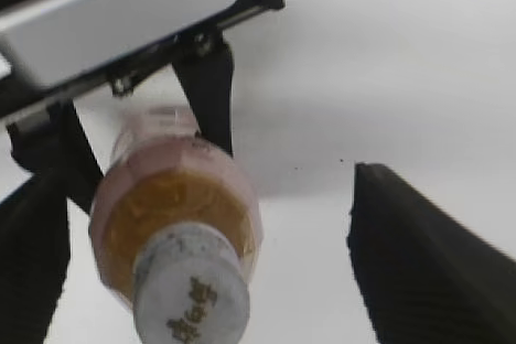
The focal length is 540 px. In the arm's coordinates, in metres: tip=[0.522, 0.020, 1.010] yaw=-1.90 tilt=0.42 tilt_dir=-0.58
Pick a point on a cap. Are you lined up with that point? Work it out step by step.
Cap: at (191, 309)
Going straight down, the gripper lands at: (192, 167)
Gap right in the picture ≈ -0.005 m
Gap up in the picture ≈ -0.028 m
Picture right, in the arm's axes = (cos(yaw), sin(yaw)) = (cos(-1.90), sin(-1.90)) = (-0.323, -0.946)
Picture up, in the arm's axes = (-sin(yaw), cos(yaw)) = (0.946, -0.323)
Move = gap right * picture right + gap up * picture up = -0.005 * (-0.323, -0.946) + (-0.028) * (0.946, -0.323) = (-0.025, 0.014) m
Goal = tip + move = (0.522, 0.020) + (-0.025, 0.014) = (0.497, 0.034) m
Distance to move = sqrt((-0.025)^2 + 0.014^2) = 0.029 m
Lined up (within 0.02 m)? 0.029 >= 0.02, so no
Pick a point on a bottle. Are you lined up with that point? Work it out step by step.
Bottle: at (173, 202)
Going straight down, the gripper lands at: (192, 167)
Gap right in the picture ≈ -0.007 m
Gap up in the picture ≈ -0.010 m
Picture right, in the arm's axes = (cos(yaw), sin(yaw)) = (cos(-1.90), sin(-1.90)) = (-0.323, -0.946)
Picture up, in the arm's axes = (-sin(yaw), cos(yaw)) = (0.946, -0.323)
Move = gap right * picture right + gap up * picture up = -0.007 * (-0.323, -0.946) + (-0.010) * (0.946, -0.323) = (-0.007, 0.010) m
Goal = tip + move = (0.522, 0.020) + (-0.007, 0.010) = (0.515, 0.030) m
Distance to move = sqrt((-0.007)^2 + 0.010^2) = 0.012 m
Lined up (within 0.02 m)? 0.012 < 0.02, so yes
